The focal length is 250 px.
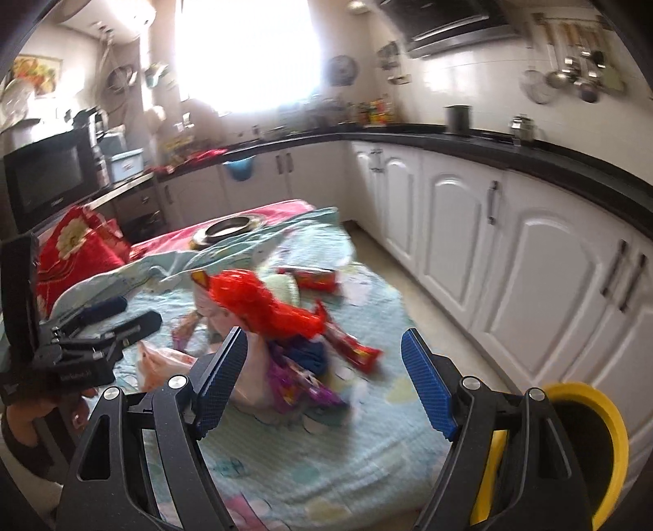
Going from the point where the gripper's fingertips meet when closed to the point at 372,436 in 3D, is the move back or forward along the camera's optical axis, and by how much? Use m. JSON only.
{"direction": "forward", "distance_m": 0.052}

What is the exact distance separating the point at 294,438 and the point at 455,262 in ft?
2.693

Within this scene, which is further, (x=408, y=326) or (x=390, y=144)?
(x=390, y=144)

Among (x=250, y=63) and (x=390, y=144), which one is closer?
(x=390, y=144)

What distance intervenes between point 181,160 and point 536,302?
6.359ft

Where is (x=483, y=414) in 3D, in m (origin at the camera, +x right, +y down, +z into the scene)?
(0.048, 0.044, 0.055)

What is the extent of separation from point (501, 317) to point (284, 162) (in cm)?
142.8

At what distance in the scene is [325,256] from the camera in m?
0.447

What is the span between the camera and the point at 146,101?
1.183 metres

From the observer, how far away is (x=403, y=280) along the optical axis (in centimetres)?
126.2

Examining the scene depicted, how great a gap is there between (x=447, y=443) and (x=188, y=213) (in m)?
1.724

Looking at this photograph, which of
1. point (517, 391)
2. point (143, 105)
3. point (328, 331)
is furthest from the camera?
point (143, 105)

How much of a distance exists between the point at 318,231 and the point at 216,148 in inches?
69.43

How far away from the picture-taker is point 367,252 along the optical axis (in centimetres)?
154.1

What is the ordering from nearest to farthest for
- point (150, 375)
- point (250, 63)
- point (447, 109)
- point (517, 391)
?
point (150, 375) < point (517, 391) < point (447, 109) < point (250, 63)

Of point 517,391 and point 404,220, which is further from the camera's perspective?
point 404,220

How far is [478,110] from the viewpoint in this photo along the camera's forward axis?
0.951m

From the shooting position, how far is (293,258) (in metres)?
0.457

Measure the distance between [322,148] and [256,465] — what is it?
64.36 inches

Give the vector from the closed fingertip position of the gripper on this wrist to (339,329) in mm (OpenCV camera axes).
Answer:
(16, 34, 156)

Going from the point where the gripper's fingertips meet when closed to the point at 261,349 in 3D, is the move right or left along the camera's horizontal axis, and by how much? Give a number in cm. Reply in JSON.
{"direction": "left", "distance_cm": 5.8}

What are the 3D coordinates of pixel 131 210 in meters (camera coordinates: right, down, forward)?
(-1.284, -0.384, 1.274)

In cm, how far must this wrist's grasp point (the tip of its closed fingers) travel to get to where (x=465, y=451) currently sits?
9.3

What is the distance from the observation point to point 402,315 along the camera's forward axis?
306 mm

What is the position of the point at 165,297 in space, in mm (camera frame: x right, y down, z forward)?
(-287, 53, 386)

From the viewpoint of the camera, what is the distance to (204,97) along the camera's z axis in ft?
5.029

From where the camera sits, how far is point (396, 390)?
222mm
